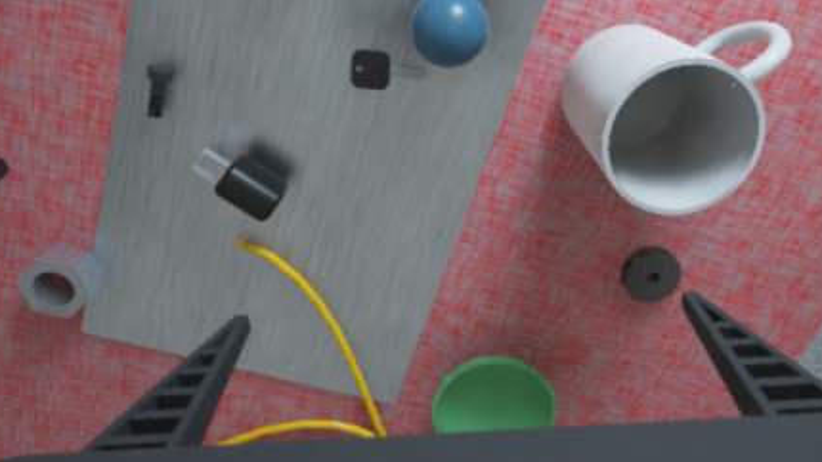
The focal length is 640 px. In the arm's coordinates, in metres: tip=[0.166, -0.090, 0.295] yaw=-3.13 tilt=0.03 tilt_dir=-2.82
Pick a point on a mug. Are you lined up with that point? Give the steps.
Mug: at (673, 113)
Spot straight below the gripper: (442, 81)
Gap right in the image ≈ 0.142 m
Gap up in the image ≈ -0.028 m
Image right, in the arm's axes = (cos(yaw), sin(yaw)) = (cos(-3.13), sin(-3.13)) = (-1.000, -0.012)
Image up, in the arm's axes = (-sin(yaw), cos(yaw)) = (0.012, -1.000)
Move = gap right · image right + gap up · image up = 0.142 · (-1.000, -0.012) + (-0.028) · (0.012, -1.000) = (-0.142, 0.026) m
Goal = tip + move = (0.166, -0.090) + (-0.142, 0.026) = (0.024, -0.064) m
Distance to move = √((-0.142)² + 0.026²) = 0.144 m
Lined up (within 0.02 m)? 0.144 ≥ 0.02, so no
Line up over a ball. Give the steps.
Ball: at (450, 27)
Spot straight below the gripper: (442, 81)
Gap right in the image ≈ 0.004 m
Gap up in the image ≈ 0.037 m
Image right, in the arm's axes = (cos(yaw), sin(yaw)) = (cos(-3.13), sin(-3.13)) = (-1.000, -0.012)
Image up, in the arm's axes = (-sin(yaw), cos(yaw)) = (0.012, -1.000)
Move = gap right · image right + gap up · image up = 0.004 · (-1.000, -0.012) + 0.037 · (0.012, -1.000) = (-0.004, -0.037) m
Goal = tip + move = (0.166, -0.090) + (-0.004, -0.037) = (0.162, -0.127) m
Distance to move = √((-0.004)² + (-0.037)²) = 0.037 m
Lined up to begin with (within 0.02 m)? 0.037 ≥ 0.02, so no
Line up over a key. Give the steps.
Key: at (379, 69)
Spot straight below the gripper: (442, 81)
Gap right in the image ≈ -0.037 m
Gap up in the image ≈ 0.009 m
Image right, in the arm's axes = (cos(yaw), sin(yaw)) = (cos(-3.13), sin(-3.13)) = (-1.000, -0.012)
Image up, in the arm's axes = (-sin(yaw), cos(yaw)) = (0.012, -1.000)
Move = gap right · image right + gap up · image up = -0.037 · (-1.000, -0.012) + 0.009 · (0.012, -1.000) = (0.037, -0.009) m
Goal = tip + move = (0.166, -0.090) + (0.037, -0.009) = (0.203, -0.099) m
Distance to move = √(0.037² + (-0.009)²) = 0.038 m
Lined up to begin with (within 0.02 m)? 0.038 ≥ 0.02, so no
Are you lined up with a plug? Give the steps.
Plug: at (245, 184)
Spot straight below the gripper: (442, 81)
Gap right in the image ≈ -0.117 m
Gap up in the image ≈ -0.048 m
Image right, in the arm's axes = (cos(yaw), sin(yaw)) = (cos(-3.13), sin(-3.13)) = (-1.000, -0.012)
Image up, in the arm's axes = (-sin(yaw), cos(yaw)) = (0.012, -1.000)
Move = gap right · image right + gap up · image up = -0.117 · (-1.000, -0.012) + (-0.048) · (0.012, -1.000) = (0.116, 0.049) m
Goal = tip + move = (0.166, -0.090) + (0.116, 0.049) = (0.282, -0.041) m
Distance to move = √(0.116² + 0.049²) = 0.126 m
Lined up (within 0.02 m)? 0.126 ≥ 0.02, so no
